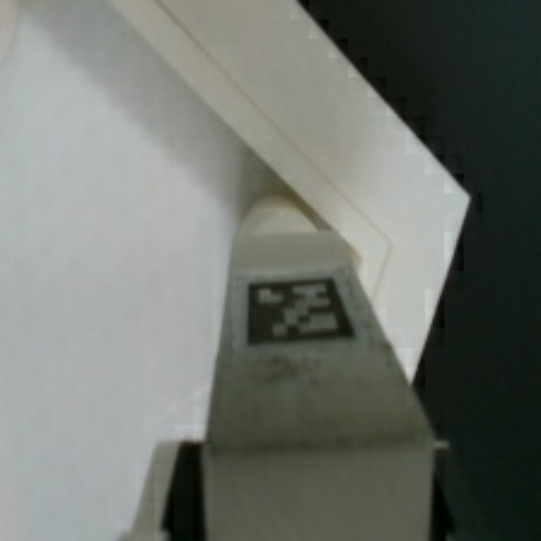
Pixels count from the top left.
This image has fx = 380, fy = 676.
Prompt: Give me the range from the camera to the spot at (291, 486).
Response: Approx. 5.5cm.

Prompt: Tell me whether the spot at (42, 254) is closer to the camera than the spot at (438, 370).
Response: Yes.

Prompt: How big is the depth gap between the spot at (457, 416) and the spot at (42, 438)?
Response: Approx. 2.5cm.

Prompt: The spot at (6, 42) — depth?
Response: Approx. 12.3cm.

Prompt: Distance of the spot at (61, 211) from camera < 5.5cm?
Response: No.

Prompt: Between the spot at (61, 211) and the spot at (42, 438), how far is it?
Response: Approx. 4.8cm.

